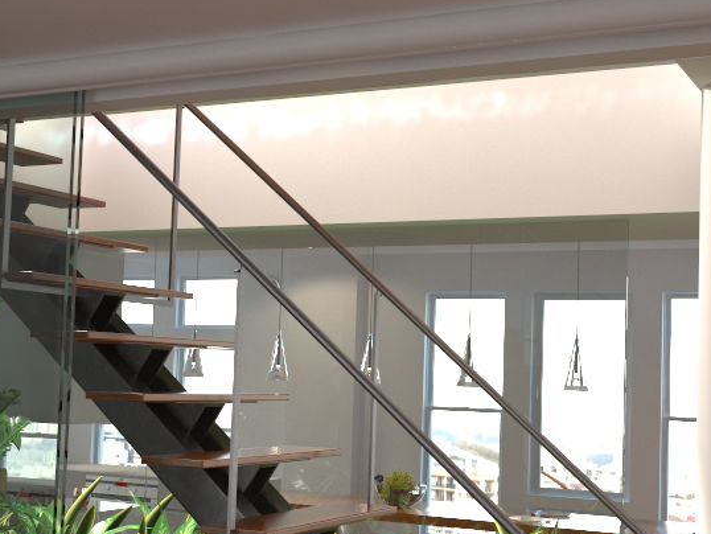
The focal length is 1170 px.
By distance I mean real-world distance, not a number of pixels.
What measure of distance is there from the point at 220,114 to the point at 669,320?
5.02 metres

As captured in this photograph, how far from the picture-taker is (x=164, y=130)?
5.79 m

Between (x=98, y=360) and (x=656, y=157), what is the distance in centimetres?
238

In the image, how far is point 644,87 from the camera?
15.4ft

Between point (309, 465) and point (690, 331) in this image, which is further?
point (690, 331)

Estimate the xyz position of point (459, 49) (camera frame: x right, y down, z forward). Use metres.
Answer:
(0.22, -0.46, 2.50)

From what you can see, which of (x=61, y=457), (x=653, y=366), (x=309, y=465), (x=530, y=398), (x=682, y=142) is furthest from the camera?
(x=653, y=366)

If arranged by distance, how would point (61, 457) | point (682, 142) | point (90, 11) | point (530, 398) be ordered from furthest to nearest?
point (530, 398) > point (682, 142) > point (61, 457) > point (90, 11)

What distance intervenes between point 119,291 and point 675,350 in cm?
655

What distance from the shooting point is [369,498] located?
3645 mm

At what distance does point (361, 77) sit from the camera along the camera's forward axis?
2.72 meters

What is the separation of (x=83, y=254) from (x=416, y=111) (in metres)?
2.04

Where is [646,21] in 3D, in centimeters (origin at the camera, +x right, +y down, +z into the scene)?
(56, -47, 226)

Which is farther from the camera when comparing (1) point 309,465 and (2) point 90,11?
(1) point 309,465

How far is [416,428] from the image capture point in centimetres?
274

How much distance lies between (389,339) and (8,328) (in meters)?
2.48

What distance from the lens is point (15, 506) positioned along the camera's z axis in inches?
117

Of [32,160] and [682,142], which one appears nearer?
[32,160]

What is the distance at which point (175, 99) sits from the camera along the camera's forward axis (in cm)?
301

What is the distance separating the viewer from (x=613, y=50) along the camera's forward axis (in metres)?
2.44

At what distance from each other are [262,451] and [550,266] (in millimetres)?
1941

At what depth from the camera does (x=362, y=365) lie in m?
5.33

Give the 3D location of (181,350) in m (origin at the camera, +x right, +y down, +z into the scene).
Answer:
(-0.86, 0.42, 5.80)
